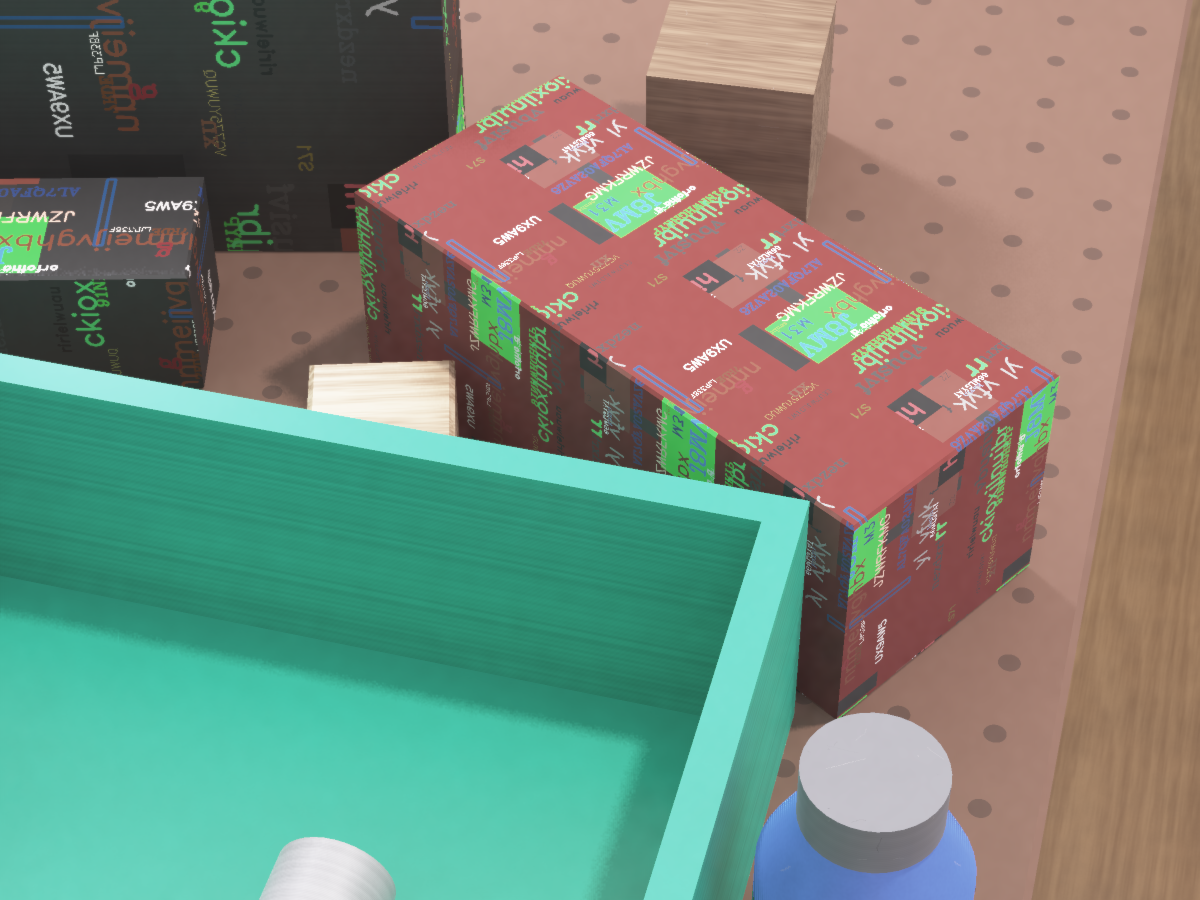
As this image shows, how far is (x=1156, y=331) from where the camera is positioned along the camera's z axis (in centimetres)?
165.8

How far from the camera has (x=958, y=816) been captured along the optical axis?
24.16 inches

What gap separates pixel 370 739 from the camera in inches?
24.73

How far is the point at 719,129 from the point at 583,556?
199 millimetres

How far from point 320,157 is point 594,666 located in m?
0.196

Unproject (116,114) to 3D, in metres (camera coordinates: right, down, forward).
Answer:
(-0.139, -0.097, 0.734)

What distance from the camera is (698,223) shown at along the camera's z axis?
0.669 m

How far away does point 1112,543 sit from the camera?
1.520 m

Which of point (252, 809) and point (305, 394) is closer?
point (252, 809)

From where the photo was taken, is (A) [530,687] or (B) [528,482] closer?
(B) [528,482]

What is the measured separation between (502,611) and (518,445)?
0.232 feet

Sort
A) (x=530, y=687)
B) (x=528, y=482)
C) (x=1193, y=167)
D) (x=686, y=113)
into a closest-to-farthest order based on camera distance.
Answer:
(x=528, y=482) < (x=530, y=687) < (x=686, y=113) < (x=1193, y=167)

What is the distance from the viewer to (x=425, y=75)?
2.373ft

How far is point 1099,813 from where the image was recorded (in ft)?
4.507

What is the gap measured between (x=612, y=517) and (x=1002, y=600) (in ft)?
0.417

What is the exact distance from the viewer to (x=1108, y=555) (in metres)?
1.513

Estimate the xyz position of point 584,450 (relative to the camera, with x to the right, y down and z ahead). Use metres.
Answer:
(-0.004, 0.000, 0.659)

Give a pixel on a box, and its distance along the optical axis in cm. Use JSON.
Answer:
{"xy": [715, 362], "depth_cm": 62.9}
